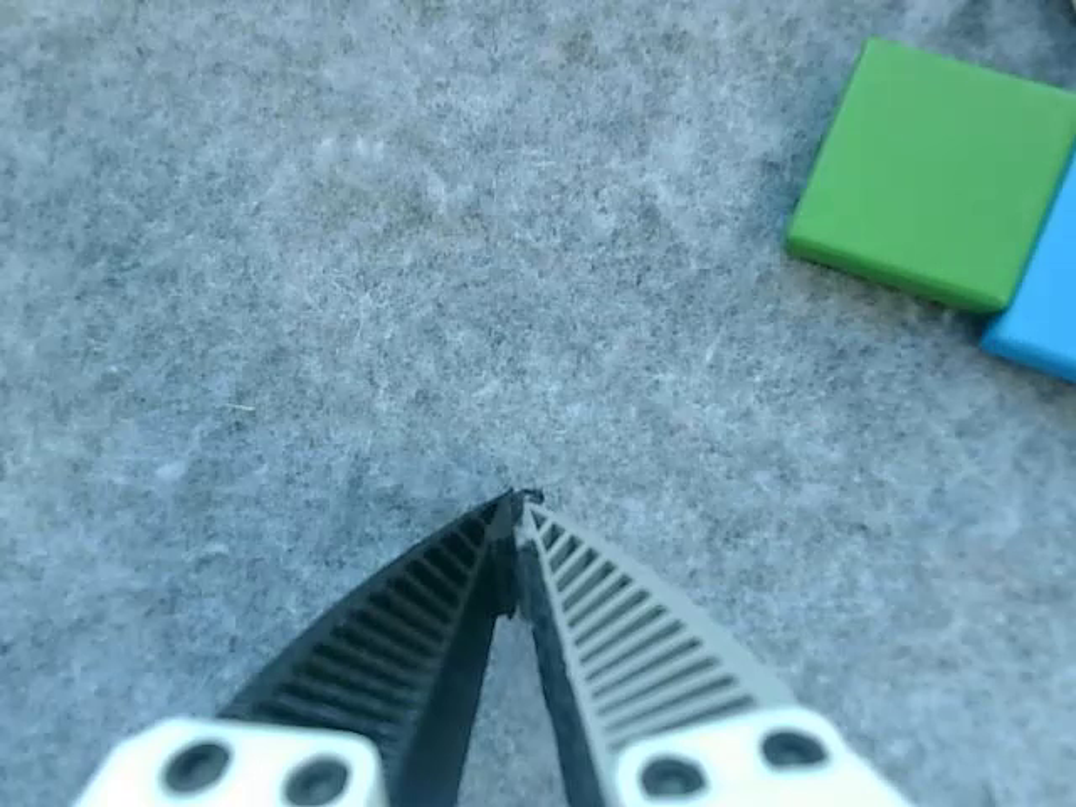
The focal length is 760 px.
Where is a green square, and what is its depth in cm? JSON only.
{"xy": [944, 155], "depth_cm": 11.9}
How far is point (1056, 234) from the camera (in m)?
0.12
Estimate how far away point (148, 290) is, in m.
0.15
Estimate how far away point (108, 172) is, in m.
0.15
